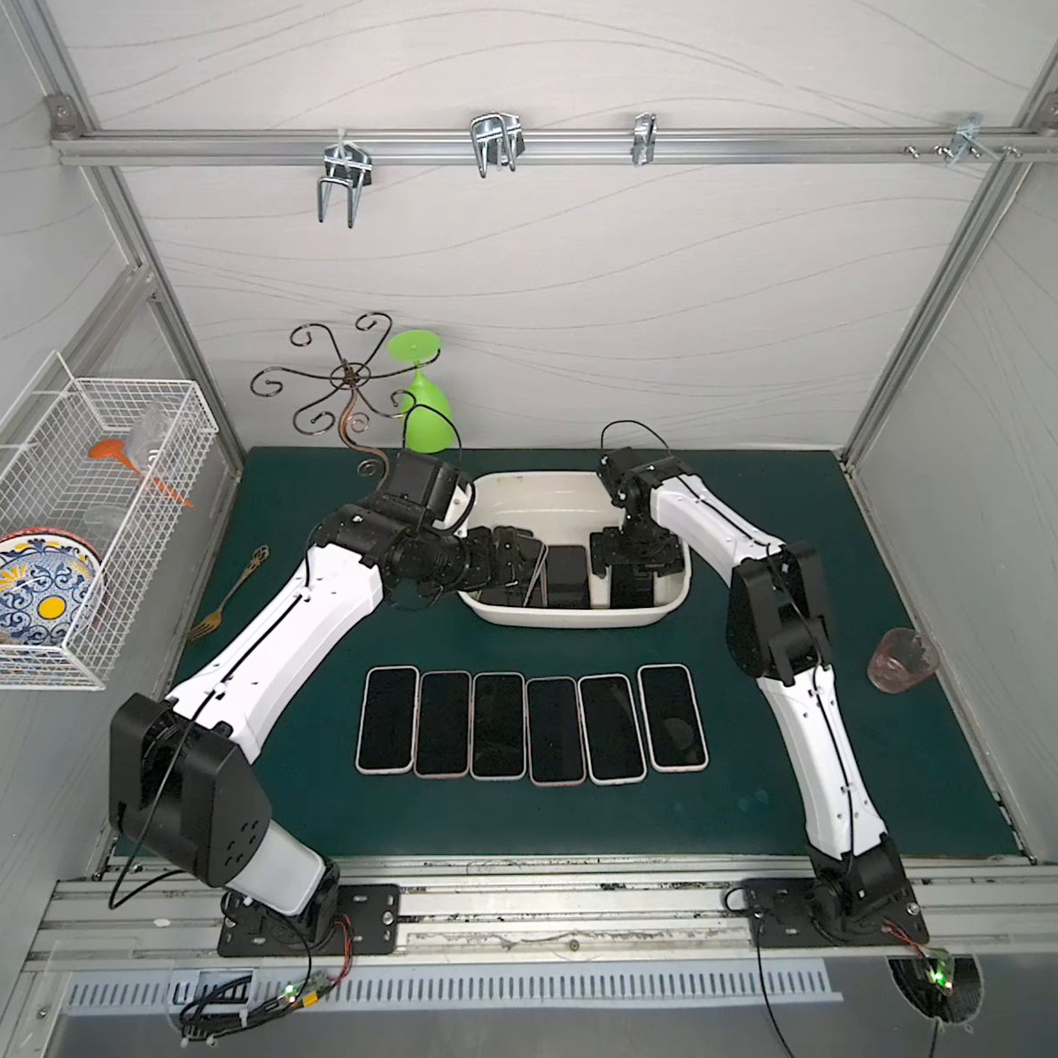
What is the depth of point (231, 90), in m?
0.797
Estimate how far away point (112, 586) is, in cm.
61.6
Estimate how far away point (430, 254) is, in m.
0.966
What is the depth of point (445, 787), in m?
0.854
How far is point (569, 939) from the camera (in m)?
0.740
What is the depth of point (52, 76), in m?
0.758
